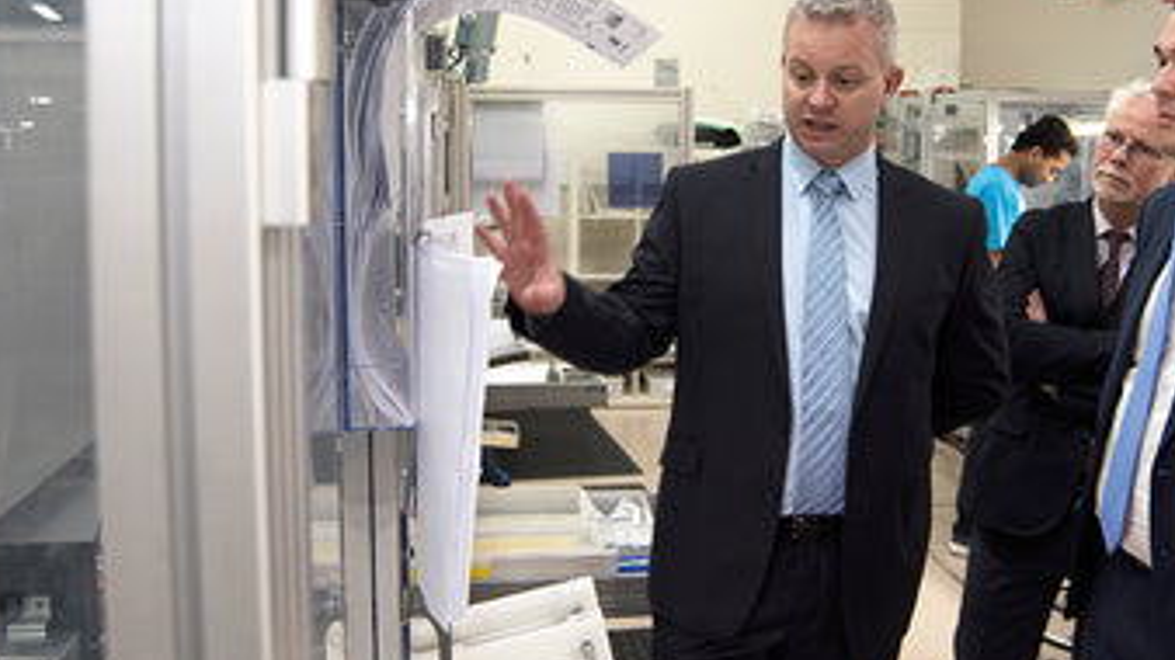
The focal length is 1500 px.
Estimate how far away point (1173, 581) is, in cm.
190.1
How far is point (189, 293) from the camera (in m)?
0.819
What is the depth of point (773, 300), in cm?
201.0
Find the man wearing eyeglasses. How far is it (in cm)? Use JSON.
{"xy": [1034, 526], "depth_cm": 257.9}
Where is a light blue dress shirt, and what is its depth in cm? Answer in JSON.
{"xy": [801, 244], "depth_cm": 205.7}
